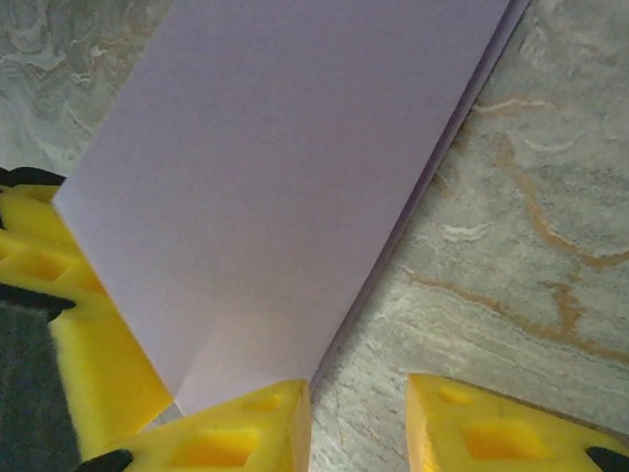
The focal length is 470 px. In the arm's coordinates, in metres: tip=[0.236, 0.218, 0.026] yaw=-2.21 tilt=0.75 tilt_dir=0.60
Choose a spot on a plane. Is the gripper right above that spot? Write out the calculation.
Plane: at (304, 136)
Where the gripper would land: (395, 374)
Error right in the picture: about -0.014 m
Error up in the picture: about 0.051 m
Picture right, in the arm's axes = (cos(yaw), sin(yaw)) = (cos(-2.21), sin(-2.21)) = (-0.597, -0.803)
Picture up, in the arm's axes = (-sin(yaw), cos(yaw)) = (0.803, -0.597)
Move = error right * picture right + error up * picture up = -0.014 * (-0.597, -0.803) + 0.051 * (0.803, -0.597) = (0.049, -0.019) m
Target = tip + move = (0.236, 0.218) + (0.049, -0.019) = (0.285, 0.199) m
Distance to move = sqrt(0.049^2 + (-0.019)^2) = 0.053 m
Lined up (within 0.02 m)? 0.053 >= 0.02, so no
